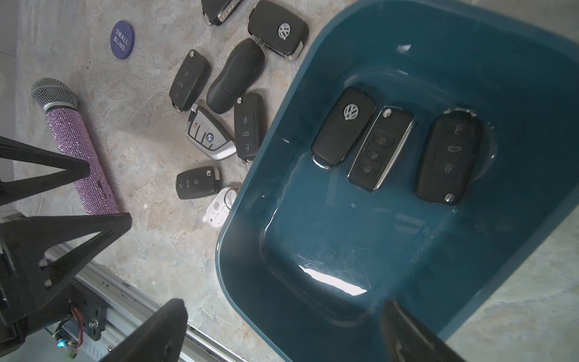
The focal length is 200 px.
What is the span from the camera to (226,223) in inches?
6.97

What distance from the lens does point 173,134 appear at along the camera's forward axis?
0.287m

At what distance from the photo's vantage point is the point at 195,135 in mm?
256

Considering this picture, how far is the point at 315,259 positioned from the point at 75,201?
0.456 meters

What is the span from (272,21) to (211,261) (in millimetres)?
272

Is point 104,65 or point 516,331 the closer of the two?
point 516,331

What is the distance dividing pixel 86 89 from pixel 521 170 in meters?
0.564

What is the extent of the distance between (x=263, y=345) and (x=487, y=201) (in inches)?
10.33

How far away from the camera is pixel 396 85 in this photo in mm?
178

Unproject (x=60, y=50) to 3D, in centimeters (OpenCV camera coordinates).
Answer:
(-40.5, -24.3, 37.3)

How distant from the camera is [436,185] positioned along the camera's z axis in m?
0.161

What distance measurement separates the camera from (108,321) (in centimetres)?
35.5

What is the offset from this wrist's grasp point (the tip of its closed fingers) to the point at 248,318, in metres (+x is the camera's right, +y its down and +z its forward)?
(-0.028, 0.052, 0.081)

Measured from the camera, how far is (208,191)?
9.87 inches

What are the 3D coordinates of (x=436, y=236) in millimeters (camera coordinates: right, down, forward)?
(135, 36, 175)

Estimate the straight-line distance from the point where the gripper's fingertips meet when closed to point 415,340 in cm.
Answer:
5.3

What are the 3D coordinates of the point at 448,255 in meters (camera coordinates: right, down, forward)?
(0.133, 0.047, 0.159)

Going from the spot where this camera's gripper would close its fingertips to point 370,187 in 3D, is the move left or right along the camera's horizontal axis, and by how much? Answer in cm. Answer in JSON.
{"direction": "right", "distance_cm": 7.7}

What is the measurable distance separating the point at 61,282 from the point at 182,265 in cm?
13.4

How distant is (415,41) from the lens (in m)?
0.141

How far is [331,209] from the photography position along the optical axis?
8.15 inches

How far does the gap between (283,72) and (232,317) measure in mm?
286

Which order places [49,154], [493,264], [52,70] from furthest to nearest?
[52,70] → [49,154] → [493,264]

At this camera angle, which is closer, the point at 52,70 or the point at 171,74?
the point at 171,74

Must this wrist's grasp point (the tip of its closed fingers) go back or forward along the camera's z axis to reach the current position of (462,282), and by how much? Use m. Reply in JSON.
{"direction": "forward", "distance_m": 0.041}

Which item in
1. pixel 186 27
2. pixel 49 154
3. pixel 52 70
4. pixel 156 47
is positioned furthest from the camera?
pixel 52 70

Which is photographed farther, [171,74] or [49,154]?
[171,74]
